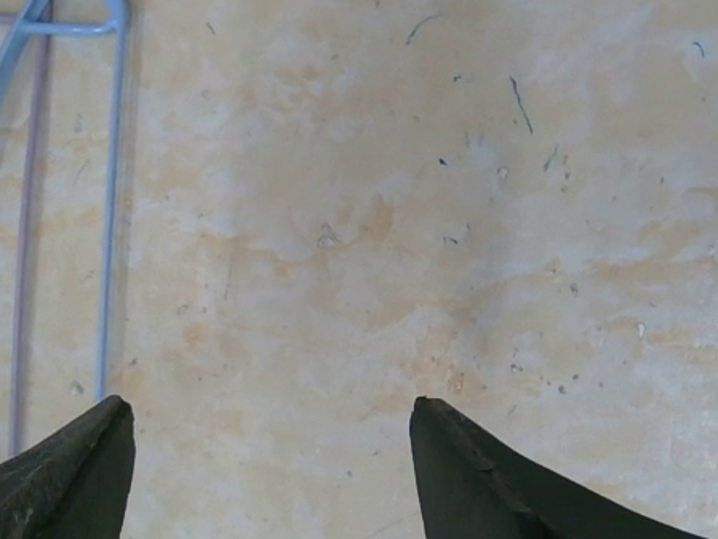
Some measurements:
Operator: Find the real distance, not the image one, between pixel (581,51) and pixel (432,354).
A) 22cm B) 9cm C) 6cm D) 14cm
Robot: D
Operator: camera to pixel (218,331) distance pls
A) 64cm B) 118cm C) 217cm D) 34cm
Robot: D
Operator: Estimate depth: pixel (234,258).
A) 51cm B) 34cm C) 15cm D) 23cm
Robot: B
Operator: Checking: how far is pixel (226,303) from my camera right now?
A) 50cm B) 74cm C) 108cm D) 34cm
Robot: D
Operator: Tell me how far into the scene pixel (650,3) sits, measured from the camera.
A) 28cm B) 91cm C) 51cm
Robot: A
